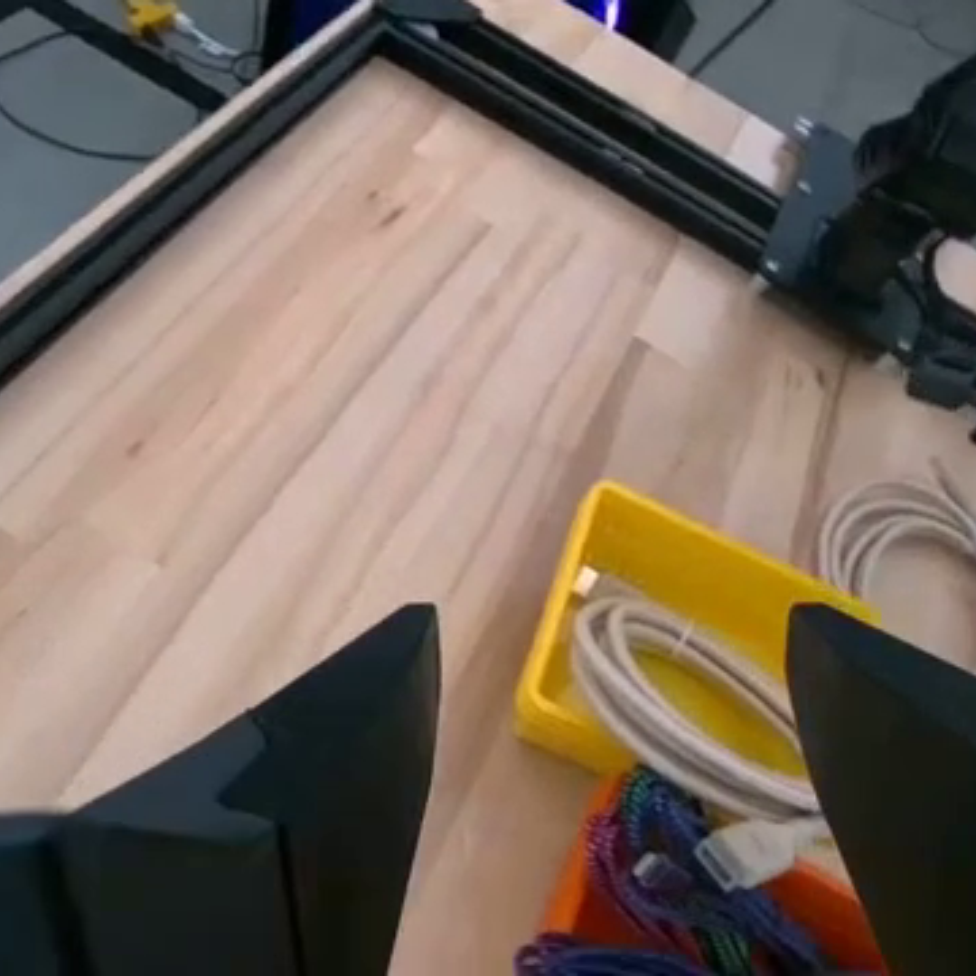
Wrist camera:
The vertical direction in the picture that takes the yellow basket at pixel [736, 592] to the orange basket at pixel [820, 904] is down.
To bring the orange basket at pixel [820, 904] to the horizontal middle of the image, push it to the left.
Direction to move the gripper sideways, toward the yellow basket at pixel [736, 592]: right.
